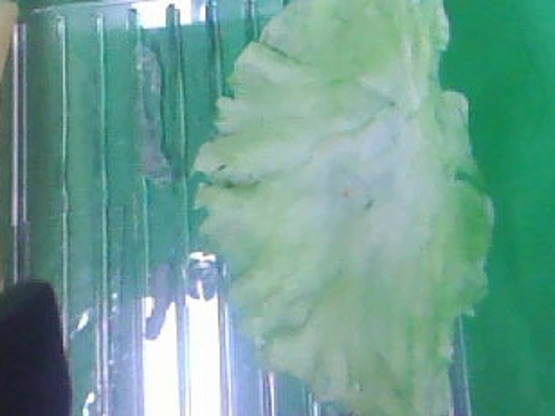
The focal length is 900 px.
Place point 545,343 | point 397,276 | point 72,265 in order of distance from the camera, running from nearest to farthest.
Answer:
point 397,276
point 545,343
point 72,265

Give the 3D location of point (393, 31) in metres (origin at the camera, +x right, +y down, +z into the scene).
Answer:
(0.029, -0.044, 0.220)

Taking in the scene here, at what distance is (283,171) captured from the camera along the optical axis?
0.24 meters

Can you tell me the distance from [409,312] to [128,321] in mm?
85

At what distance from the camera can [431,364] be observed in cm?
18.9

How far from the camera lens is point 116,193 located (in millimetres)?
255

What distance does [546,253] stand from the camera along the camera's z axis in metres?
0.23

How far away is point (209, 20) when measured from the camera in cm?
25.3

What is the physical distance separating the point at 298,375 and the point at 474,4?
109 millimetres

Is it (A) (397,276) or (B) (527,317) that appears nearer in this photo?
(A) (397,276)

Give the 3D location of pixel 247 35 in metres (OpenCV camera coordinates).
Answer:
(-0.009, -0.048, 0.251)

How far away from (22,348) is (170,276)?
5.38 inches

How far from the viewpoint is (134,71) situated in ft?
0.84

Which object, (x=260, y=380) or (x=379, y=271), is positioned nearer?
(x=379, y=271)

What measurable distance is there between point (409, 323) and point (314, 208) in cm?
4.7

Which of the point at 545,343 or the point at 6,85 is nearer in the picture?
the point at 545,343

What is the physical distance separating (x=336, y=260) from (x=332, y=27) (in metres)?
0.06

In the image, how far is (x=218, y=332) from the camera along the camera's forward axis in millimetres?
247

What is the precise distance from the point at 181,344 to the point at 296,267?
0.04 meters

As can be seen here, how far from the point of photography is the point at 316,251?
0.23m

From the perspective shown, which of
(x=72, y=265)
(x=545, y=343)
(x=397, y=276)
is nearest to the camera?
(x=397, y=276)

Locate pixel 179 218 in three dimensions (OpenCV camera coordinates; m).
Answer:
(-0.026, 0.003, 0.252)

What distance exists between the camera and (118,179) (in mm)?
255
